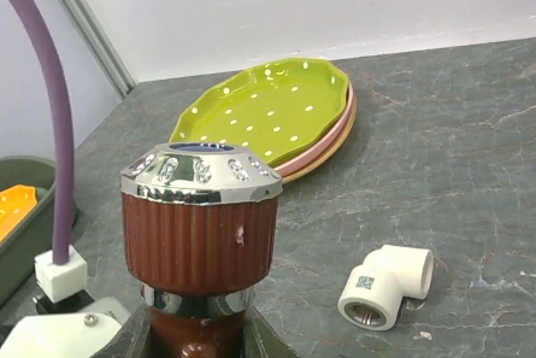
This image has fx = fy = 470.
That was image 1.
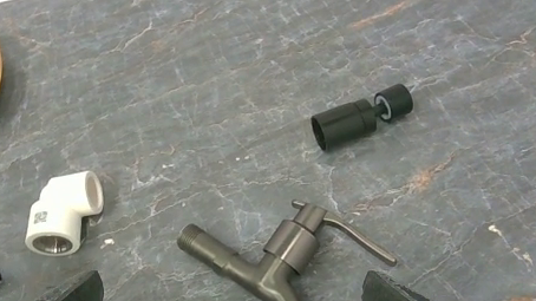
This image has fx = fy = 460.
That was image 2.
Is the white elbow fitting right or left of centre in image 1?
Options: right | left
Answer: right
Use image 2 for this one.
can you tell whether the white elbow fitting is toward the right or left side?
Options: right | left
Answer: left
